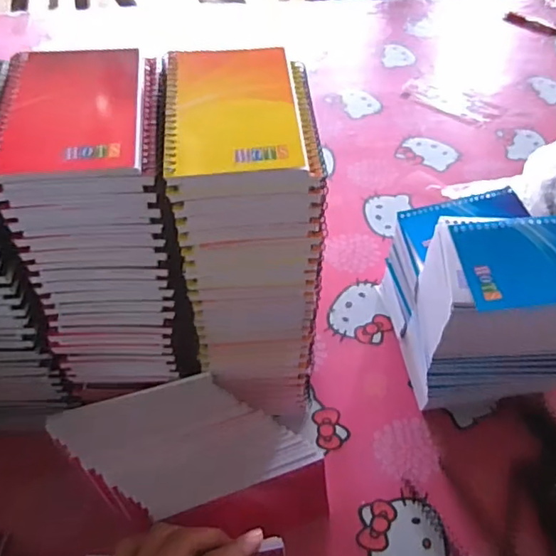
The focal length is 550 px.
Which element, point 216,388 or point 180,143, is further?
point 216,388

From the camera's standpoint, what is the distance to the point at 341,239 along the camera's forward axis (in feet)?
2.19

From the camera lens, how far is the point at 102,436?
1.423 ft

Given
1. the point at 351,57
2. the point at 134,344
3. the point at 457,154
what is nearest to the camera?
the point at 134,344

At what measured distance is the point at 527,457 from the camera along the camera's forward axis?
18.60 inches

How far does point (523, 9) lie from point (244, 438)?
1044mm

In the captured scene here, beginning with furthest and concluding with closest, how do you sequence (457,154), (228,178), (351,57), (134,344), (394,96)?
(351,57), (394,96), (457,154), (134,344), (228,178)

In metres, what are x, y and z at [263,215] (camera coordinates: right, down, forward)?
(-0.008, -0.038, 0.345)

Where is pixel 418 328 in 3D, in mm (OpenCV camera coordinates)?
(133, 48, 503)

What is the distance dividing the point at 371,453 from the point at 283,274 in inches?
8.52

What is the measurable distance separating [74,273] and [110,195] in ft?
0.24

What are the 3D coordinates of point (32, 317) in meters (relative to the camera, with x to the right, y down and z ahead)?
(-0.173, 0.030, 0.408)

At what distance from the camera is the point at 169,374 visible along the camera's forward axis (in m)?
0.45

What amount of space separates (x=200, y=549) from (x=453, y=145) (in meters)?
0.65

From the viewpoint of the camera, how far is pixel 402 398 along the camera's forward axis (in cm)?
52.8

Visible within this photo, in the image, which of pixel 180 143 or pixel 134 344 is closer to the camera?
pixel 180 143

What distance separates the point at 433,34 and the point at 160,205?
867 millimetres

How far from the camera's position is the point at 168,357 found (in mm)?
440

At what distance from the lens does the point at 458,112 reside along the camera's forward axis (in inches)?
33.24

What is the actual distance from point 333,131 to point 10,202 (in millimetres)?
553

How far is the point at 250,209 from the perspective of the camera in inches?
13.42

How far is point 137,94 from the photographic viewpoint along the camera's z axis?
0.37 meters

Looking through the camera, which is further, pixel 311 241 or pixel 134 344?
pixel 134 344
